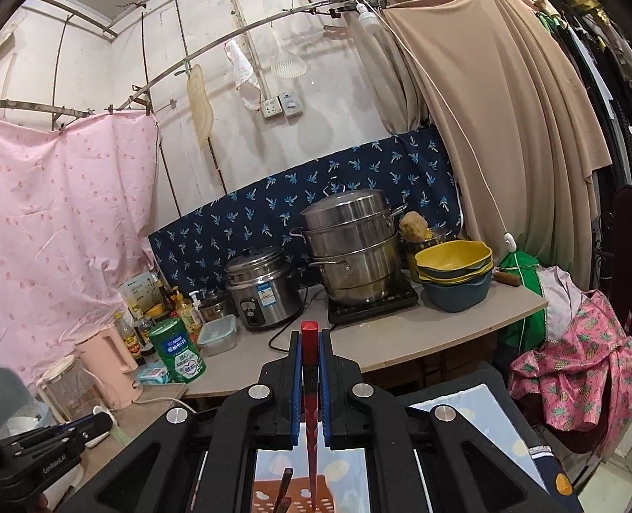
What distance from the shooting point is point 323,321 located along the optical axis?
85.4 centimetres

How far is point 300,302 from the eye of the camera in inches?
38.78

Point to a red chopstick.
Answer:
(311, 436)

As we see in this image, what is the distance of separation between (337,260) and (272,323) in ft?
1.11

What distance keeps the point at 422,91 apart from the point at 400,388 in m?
1.09

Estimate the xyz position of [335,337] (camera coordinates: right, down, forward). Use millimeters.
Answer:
(57, 232, 741)

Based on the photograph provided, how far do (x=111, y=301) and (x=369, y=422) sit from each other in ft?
3.94

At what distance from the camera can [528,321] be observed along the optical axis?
619mm

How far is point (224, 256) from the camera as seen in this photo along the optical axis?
117.2 cm

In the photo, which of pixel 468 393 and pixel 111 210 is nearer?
pixel 468 393

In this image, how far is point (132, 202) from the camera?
1013mm

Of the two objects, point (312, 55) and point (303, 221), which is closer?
point (303, 221)

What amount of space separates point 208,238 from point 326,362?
1170 mm

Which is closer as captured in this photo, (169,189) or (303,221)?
(303,221)

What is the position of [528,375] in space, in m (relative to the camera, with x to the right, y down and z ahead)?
(0.678, 0.361, 0.570)

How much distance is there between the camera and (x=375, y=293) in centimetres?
77.6

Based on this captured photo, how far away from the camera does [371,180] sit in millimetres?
1041

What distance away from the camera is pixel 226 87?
3.515 feet
